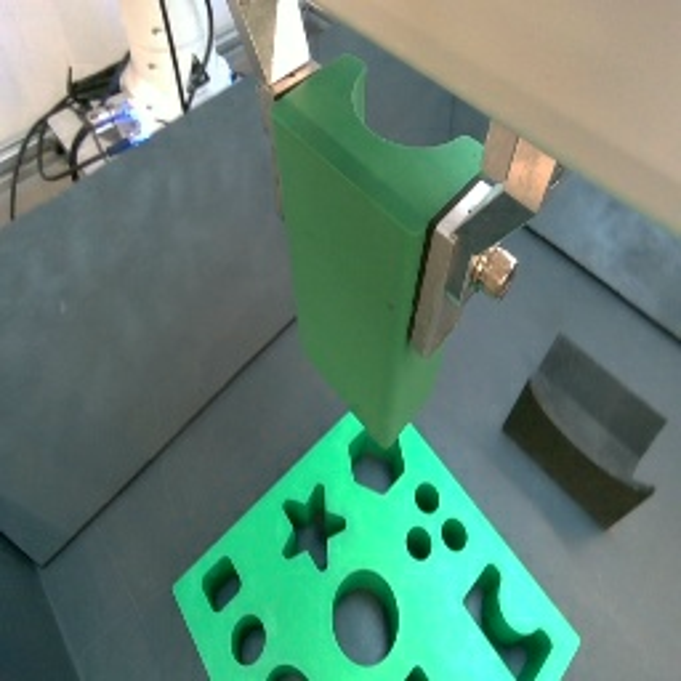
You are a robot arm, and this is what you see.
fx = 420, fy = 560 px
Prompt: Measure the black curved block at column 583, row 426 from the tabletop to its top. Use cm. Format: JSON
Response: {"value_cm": 6.4}

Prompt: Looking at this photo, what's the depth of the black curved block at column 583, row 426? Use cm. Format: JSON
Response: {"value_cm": 45.1}

